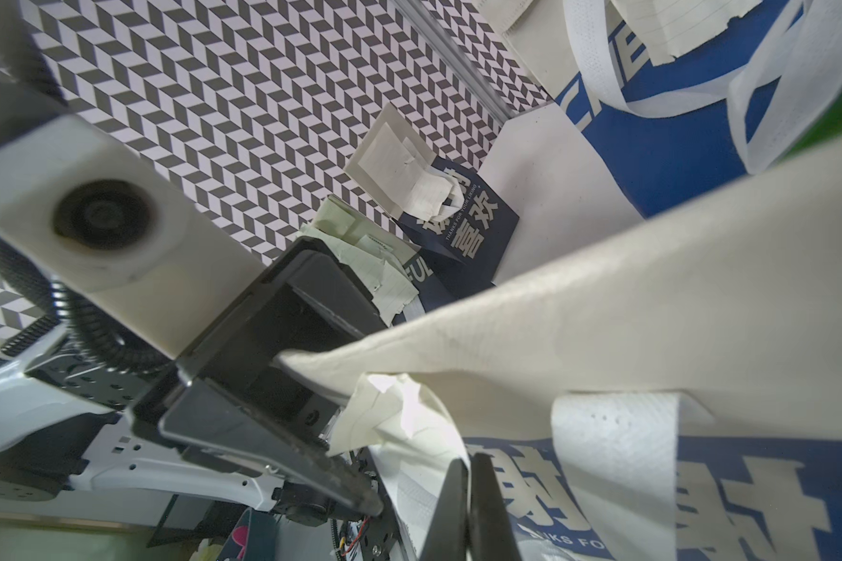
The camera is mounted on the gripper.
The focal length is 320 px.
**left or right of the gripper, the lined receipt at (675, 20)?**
right

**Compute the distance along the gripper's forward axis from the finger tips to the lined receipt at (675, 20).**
7.2 inches

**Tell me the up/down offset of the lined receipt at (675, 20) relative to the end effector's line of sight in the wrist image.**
up: 5.4 inches

